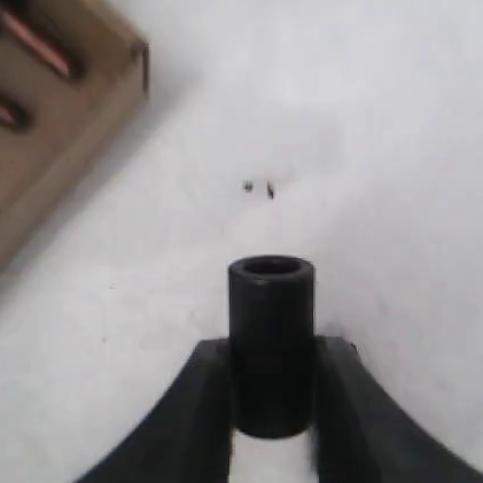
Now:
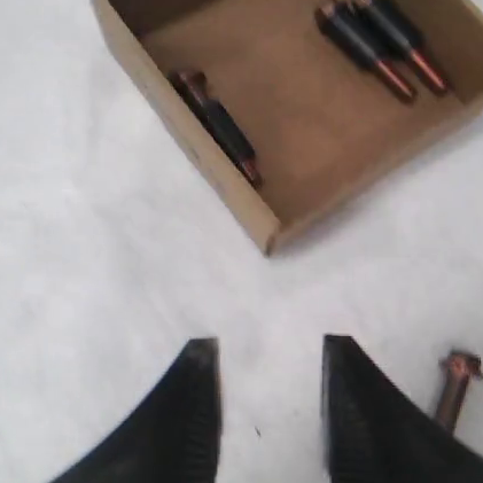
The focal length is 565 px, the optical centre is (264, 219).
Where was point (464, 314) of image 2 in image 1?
hidden
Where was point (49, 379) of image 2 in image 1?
out of view
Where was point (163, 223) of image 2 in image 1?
out of view
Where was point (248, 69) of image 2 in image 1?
out of view
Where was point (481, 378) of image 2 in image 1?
out of view
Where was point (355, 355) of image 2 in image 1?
on the gripper
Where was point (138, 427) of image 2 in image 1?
on the gripper
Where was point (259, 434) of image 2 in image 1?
out of view
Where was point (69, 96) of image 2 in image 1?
out of view
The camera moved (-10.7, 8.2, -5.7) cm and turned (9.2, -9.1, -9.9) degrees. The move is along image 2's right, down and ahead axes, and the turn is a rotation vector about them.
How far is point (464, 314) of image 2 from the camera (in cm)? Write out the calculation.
In image 1: hidden, so can't triangulate
Estimated depth: about 26.7 cm
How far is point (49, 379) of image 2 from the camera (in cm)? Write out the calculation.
In image 1: out of view, so can't triangulate
Estimated depth: about 24.1 cm
